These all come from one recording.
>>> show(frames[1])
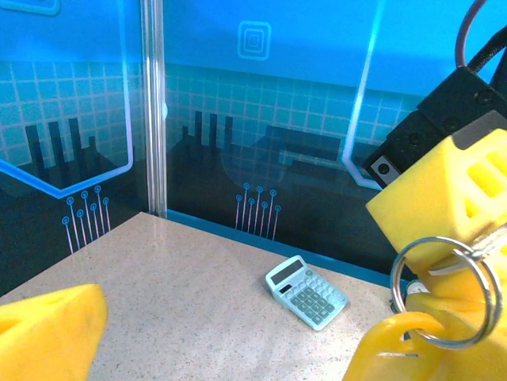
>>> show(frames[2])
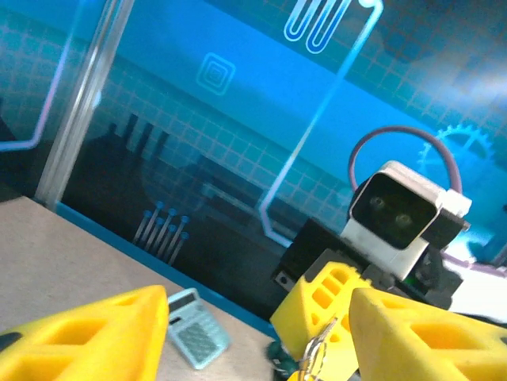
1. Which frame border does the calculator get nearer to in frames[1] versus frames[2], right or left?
right
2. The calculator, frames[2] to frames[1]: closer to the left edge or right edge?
right edge
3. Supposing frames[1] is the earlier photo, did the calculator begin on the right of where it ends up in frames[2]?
yes
